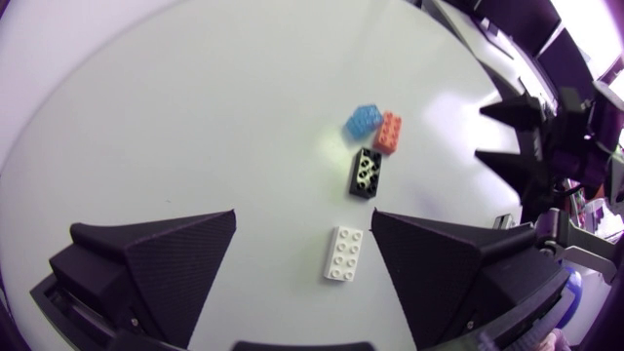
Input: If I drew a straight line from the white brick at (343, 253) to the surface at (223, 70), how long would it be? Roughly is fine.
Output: approximately 32 cm
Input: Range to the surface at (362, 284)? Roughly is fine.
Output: approximately 24 cm
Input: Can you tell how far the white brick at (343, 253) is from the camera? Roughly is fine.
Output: approximately 24 cm
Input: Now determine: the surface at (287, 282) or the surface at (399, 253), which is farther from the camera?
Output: the surface at (287, 282)
